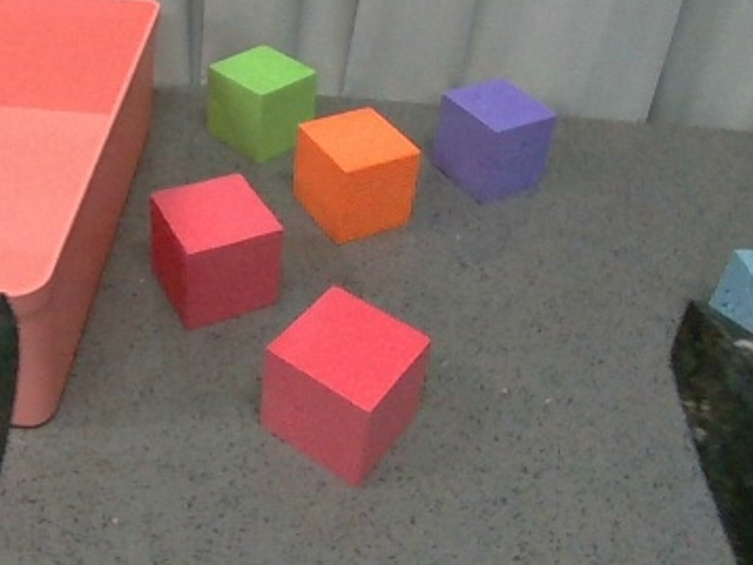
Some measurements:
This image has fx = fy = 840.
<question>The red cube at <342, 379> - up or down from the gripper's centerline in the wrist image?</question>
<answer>Shift down.</answer>
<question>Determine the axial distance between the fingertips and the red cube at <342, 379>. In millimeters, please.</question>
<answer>Around 211 millimeters forward.</answer>
